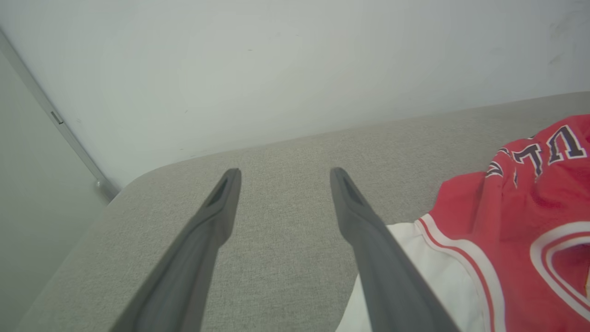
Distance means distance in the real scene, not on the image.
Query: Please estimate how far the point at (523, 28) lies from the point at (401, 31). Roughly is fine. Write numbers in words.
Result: Thirty-four centimetres
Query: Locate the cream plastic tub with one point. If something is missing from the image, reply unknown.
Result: unknown
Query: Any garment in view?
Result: Yes
